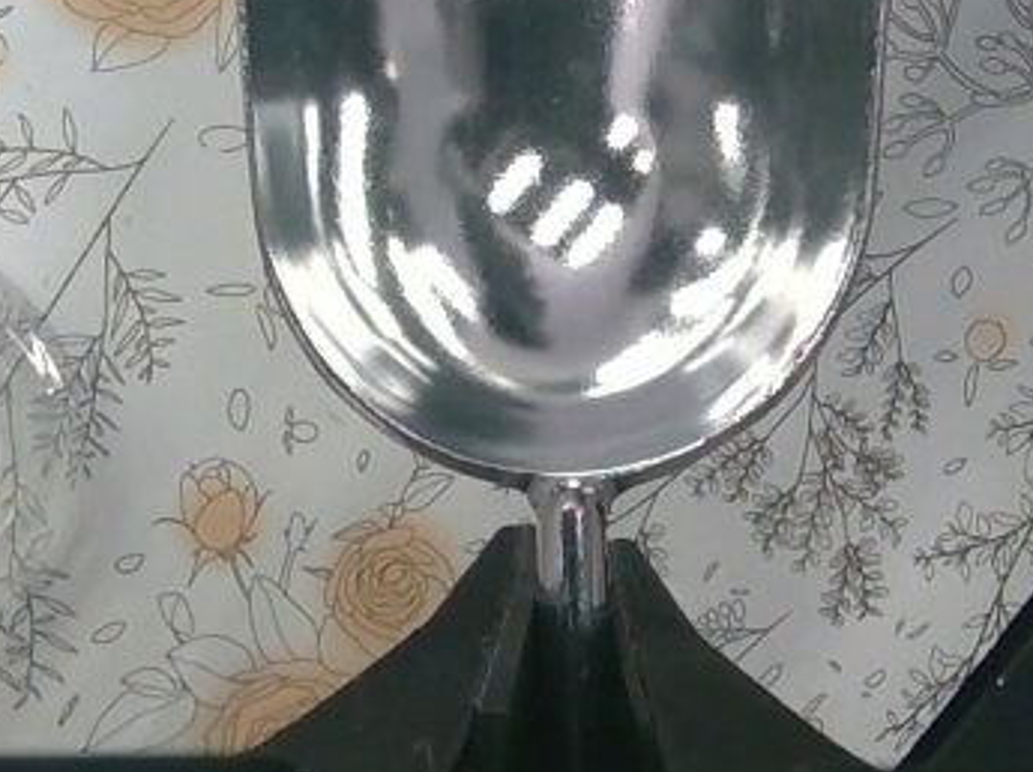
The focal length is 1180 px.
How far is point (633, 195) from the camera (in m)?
0.122
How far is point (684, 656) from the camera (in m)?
0.103
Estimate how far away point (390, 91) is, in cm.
12.2
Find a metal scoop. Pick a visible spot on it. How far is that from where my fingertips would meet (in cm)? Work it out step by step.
Where the fingertips would meet: pixel (567, 563), depth ~ 14.9 cm
Metal scoop: pixel (558, 52), depth ~ 11.9 cm
Ahead = object depth - fingertip depth = 11.9 - 14.9 = -3.0 cm
Right of the fingertips ~ -0.1 cm
Down from the fingertips ~ -5.5 cm
Straight-line distance = sqrt(ahead**2 + right**2 + down**2) = sqrt((-3.0)**2 + (-0.1)**2 + (-5.5)**2) = 6.3 cm
